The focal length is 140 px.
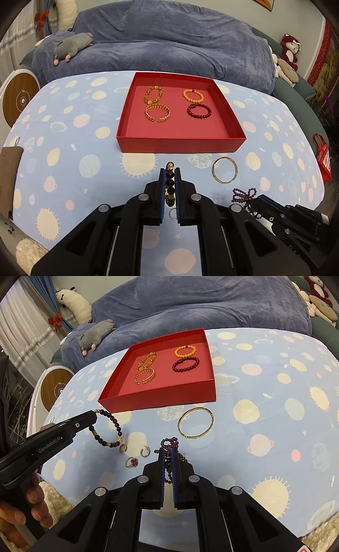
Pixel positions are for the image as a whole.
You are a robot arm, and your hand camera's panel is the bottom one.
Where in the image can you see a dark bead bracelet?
[115,423]

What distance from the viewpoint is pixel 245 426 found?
19.0 cm

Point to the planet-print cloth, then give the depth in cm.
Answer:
(279, 393), 19.8 cm

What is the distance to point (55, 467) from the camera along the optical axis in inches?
10.67

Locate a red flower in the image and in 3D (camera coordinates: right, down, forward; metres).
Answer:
(130, 461), at (-0.065, 0.080, 0.215)

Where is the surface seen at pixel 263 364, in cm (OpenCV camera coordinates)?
(21.9, -11.8, 25.0)

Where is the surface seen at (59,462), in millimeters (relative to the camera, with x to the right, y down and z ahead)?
(-311, 133, 277)

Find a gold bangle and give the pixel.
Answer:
(195, 423)

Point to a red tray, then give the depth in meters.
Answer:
(159, 400), 0.250 meters

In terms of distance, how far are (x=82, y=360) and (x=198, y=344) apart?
115.8 cm

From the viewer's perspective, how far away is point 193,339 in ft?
1.201

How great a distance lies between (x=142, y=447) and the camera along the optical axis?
229 millimetres

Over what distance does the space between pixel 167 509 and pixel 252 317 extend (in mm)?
1022

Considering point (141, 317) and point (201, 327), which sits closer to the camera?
point (201, 327)

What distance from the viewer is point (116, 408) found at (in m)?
0.289

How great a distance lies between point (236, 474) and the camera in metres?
0.155

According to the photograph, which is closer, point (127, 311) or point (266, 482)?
point (266, 482)

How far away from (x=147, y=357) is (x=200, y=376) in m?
0.211

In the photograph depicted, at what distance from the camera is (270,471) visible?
137 mm

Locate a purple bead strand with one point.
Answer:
[170,444]

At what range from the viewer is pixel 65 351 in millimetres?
970

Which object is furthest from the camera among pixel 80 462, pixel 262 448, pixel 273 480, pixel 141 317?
pixel 141 317

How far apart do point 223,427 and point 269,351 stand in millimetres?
274
